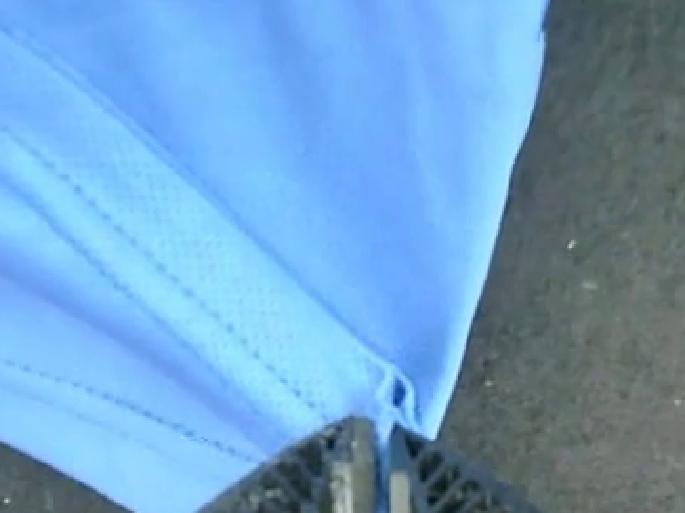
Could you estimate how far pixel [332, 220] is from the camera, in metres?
0.153 m.
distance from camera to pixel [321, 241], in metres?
0.155 m.
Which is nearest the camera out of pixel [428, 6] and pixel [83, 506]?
Pixel [428, 6].
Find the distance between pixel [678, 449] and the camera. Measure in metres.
0.170 m.
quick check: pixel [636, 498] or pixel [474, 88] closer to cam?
Pixel [474, 88].
